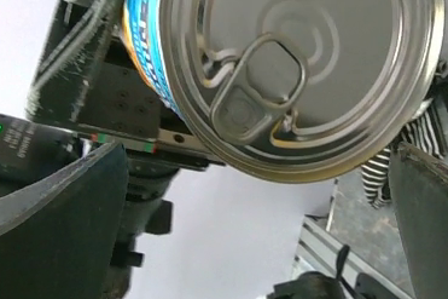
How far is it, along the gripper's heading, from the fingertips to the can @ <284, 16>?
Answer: About 1.4 cm.
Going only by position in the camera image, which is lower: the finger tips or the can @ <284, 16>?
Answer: The finger tips.
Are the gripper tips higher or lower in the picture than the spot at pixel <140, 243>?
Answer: Higher.
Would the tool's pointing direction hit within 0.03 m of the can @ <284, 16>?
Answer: No.
